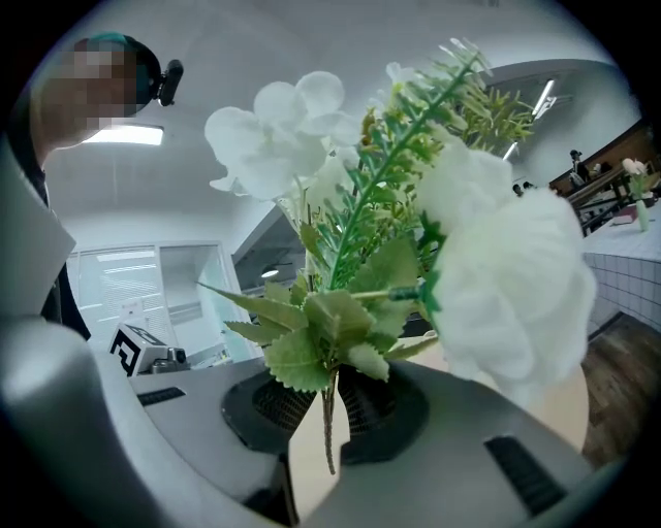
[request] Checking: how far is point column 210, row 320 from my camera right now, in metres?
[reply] The camera is 2.756 m from point column 210, row 320.
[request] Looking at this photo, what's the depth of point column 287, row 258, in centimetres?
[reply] Its depth is about 478.3 cm.
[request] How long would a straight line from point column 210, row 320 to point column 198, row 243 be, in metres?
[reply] Estimated: 1.879 m.
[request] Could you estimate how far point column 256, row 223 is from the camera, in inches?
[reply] Around 71.6 in.
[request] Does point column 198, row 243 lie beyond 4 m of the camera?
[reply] Nope.
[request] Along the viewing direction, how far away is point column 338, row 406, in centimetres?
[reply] Approximately 34.3 cm.
